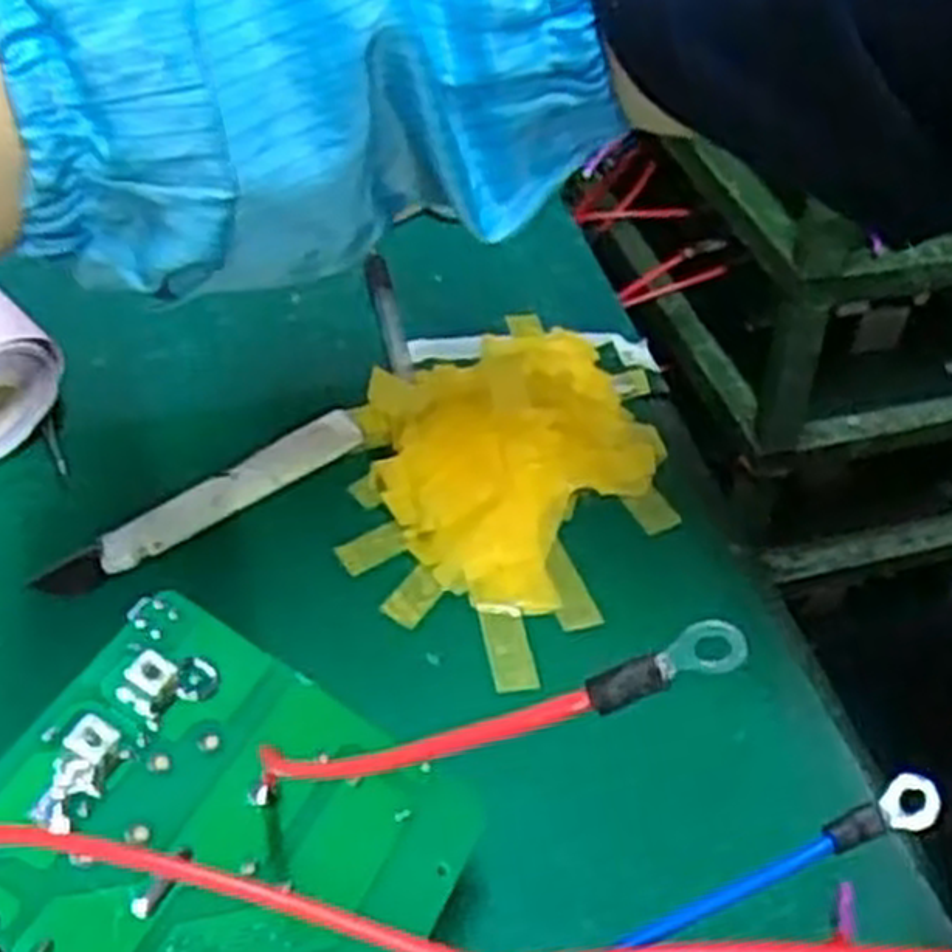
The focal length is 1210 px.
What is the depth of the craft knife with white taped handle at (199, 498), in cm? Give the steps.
Endpoints: (43, 591), (356, 424)
True size ~ 13.4 cm
Apparent size = sqrt((356 - 43)**2 + (591 - 424)**2) = 355 px
Depth = focal length * true size / apparent size = 1210 * 13.4 / 355 = 45.7 cm
